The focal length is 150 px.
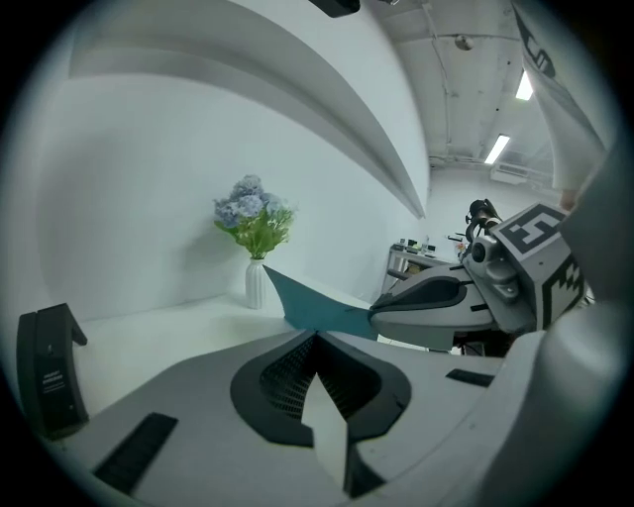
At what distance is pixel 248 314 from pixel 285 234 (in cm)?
20.9

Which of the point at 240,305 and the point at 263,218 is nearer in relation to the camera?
the point at 263,218

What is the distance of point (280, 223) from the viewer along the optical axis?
33.1 cm

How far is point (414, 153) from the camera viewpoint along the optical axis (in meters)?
1.242

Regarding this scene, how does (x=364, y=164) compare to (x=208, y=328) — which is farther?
(x=364, y=164)

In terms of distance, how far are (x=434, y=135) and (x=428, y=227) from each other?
2.526m

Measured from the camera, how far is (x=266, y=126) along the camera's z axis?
0.349 metres

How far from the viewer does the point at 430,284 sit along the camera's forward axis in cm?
13.1

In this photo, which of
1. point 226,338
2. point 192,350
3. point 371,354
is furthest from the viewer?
point 226,338

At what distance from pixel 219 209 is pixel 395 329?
0.997ft

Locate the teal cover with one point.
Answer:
(314, 305)

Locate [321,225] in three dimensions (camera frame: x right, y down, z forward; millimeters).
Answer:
(18, -119, 629)

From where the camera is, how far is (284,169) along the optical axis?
437mm

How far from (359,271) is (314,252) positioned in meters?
0.533

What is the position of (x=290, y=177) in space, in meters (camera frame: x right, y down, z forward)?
(-0.087, -0.250, 0.461)

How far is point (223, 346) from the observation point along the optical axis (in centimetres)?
21.6

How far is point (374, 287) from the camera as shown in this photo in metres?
1.456

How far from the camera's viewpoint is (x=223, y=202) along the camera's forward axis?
23.6 cm
